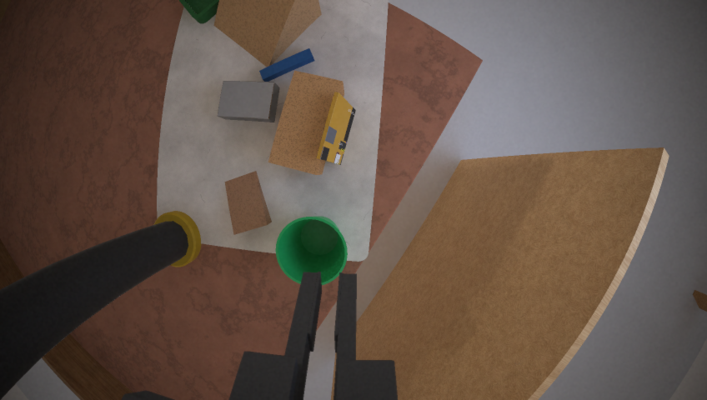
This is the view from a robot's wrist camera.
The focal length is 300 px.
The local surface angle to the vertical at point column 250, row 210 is 72 degrees.
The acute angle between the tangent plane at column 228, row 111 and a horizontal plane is 0 degrees.
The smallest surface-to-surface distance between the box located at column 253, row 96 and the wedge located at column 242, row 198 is 7.2 centimeters.
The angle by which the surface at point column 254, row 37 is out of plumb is 43 degrees.
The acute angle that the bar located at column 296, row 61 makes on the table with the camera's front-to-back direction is 66 degrees.
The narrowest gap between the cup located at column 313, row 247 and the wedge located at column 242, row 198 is 3.9 centimeters.
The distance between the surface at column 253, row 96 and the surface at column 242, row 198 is 14.7 centimeters.
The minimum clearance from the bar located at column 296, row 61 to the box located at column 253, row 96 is 0.7 centimeters.
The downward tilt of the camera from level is 84 degrees.
